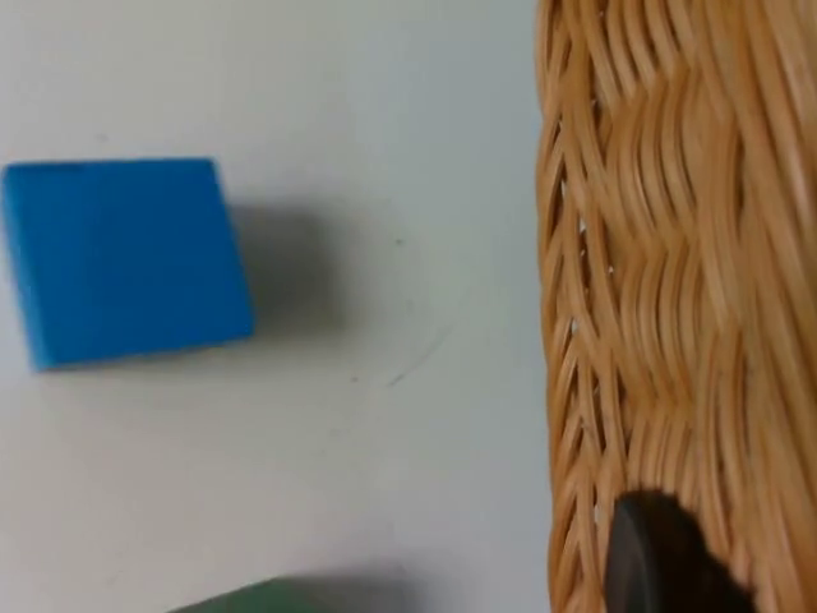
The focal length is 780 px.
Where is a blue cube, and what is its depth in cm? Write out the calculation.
Position in the image: (123, 262)
Edges: (112, 161), (140, 354)
Size in pixels = sqrt((140 - 112)**2 + (354 - 161)**2) = 195 px
Actual size ~ 4.9 cm
Depth = focal length * actual size / size in pixels = 780 * 4.9 / 195 = 19.6 cm
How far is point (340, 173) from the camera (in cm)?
28.9
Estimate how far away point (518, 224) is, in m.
0.328
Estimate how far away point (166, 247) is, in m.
0.201
